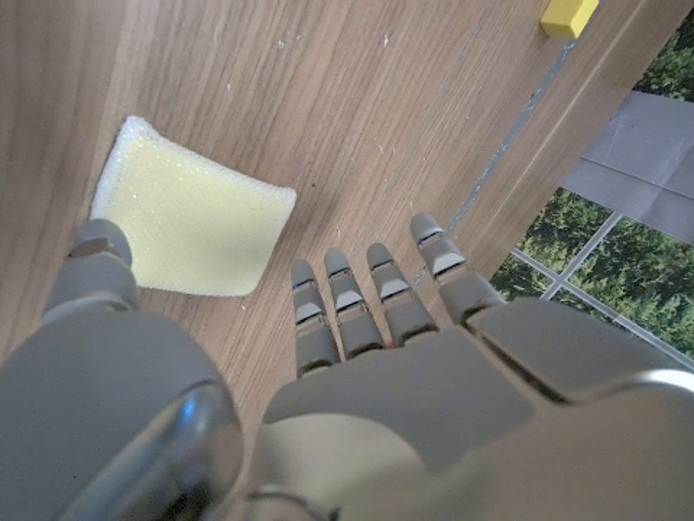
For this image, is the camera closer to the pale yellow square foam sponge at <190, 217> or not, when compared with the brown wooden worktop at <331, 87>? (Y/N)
Y.
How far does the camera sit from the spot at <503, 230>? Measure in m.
That's 0.524 m.
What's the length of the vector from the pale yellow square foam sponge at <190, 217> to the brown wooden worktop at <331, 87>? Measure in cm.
It comes to 11.1 cm.
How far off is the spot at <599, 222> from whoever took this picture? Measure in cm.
Somewhere near 53.7 cm.
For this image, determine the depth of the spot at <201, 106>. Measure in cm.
15.3 cm, roughly.
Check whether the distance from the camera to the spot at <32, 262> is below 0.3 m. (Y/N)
Y.
